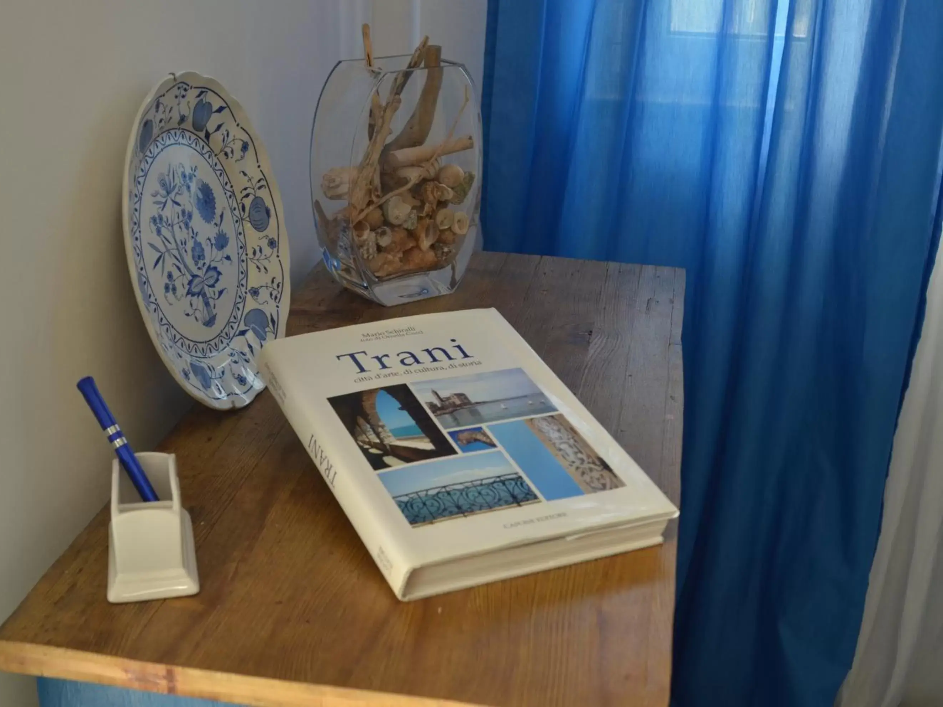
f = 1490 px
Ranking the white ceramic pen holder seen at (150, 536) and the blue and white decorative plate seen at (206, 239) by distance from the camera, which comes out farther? the blue and white decorative plate
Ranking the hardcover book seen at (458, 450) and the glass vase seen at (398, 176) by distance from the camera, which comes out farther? the glass vase
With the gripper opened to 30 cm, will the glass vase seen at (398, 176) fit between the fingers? yes
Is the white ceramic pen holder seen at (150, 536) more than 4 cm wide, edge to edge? yes
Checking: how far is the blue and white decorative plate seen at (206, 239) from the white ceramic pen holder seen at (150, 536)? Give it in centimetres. 33.6 cm
